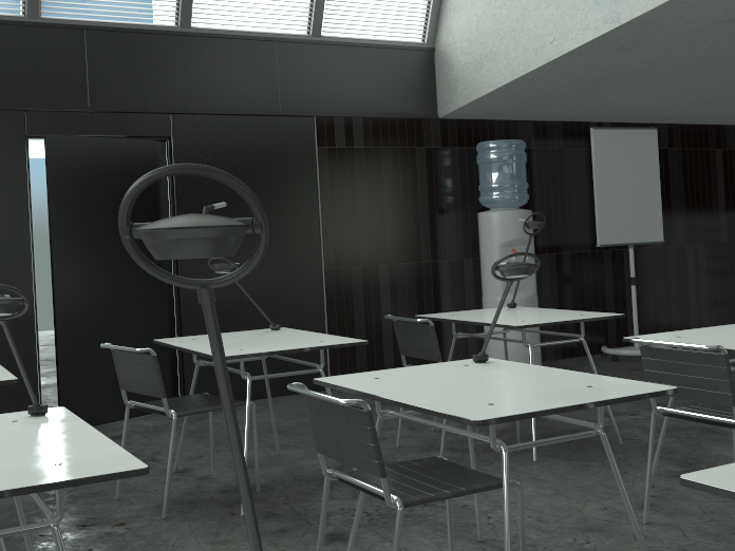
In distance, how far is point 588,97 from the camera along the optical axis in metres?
7.17

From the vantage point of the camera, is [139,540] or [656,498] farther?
[656,498]

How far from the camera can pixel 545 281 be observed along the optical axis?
7.75m

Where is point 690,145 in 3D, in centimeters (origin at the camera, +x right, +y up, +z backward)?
(294, 119, -859)

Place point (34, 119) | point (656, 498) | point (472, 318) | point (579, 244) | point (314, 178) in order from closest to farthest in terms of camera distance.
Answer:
1. point (656, 498)
2. point (472, 318)
3. point (34, 119)
4. point (314, 178)
5. point (579, 244)

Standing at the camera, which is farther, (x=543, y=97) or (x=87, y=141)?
(x=543, y=97)

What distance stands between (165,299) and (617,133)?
3877mm

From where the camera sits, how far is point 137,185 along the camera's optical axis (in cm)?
90

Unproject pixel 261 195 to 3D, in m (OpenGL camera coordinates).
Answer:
(-0.74, 0.56, -6.50)

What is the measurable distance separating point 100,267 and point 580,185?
411 cm

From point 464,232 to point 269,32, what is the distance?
7.08ft

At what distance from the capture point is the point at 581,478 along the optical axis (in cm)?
421

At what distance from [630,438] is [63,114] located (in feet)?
12.7

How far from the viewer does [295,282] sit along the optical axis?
6640mm

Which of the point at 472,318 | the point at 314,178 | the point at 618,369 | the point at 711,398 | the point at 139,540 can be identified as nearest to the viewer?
the point at 711,398

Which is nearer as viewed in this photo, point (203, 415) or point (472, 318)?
point (472, 318)

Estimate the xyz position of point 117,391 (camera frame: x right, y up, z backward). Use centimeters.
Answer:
(-159, -73, -594)

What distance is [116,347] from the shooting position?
3.91m

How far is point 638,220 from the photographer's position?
770 cm

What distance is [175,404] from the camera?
412 cm

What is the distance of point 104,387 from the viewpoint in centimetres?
586

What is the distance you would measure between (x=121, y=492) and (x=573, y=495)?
199 centimetres

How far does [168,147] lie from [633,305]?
3.96 metres
